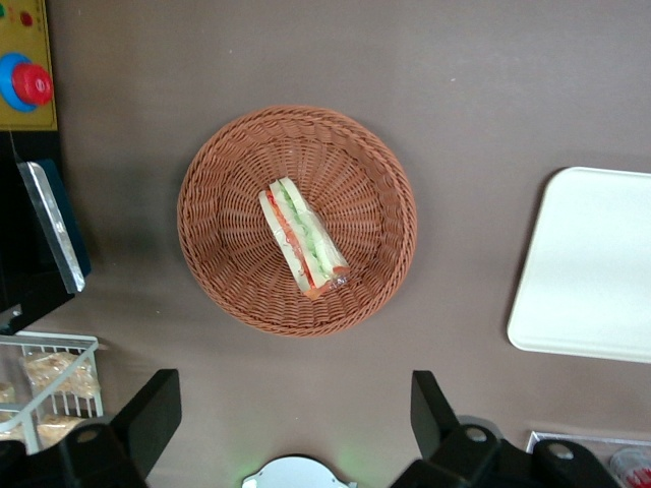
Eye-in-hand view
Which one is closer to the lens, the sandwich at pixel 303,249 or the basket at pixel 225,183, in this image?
the sandwich

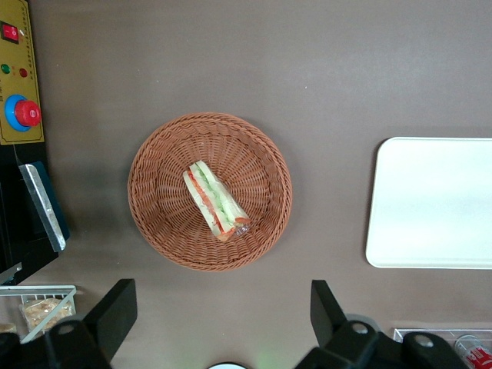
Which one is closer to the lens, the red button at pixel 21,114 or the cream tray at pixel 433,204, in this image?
the red button

